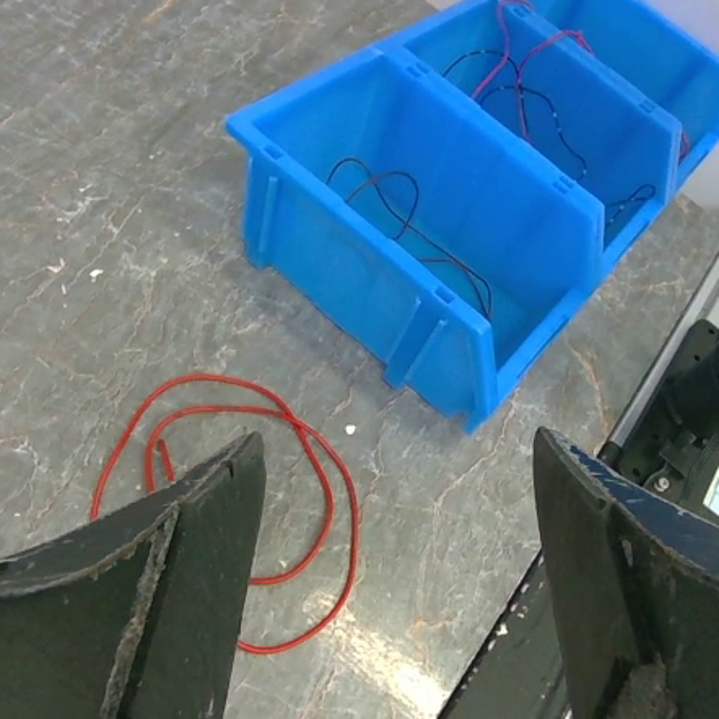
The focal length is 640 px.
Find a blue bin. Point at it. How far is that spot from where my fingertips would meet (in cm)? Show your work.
Where the fingertips would meet: pixel (396, 451), depth ≈ 14.9 cm
Blue bin: pixel (503, 248), depth ≈ 49.6 cm
Ahead = object depth − fingertip depth = 49.6 − 14.9 = 34.7 cm
Right of the fingertips ≈ 7.7 cm
Down from the fingertips ≈ -11.2 cm
Total distance = √(ahead² + right² + down²) = √(34.7² + 7.7² + (-11.2)²) = 37.3 cm
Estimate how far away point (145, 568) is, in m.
0.08
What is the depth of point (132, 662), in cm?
7.7
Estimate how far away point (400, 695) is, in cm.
36.1
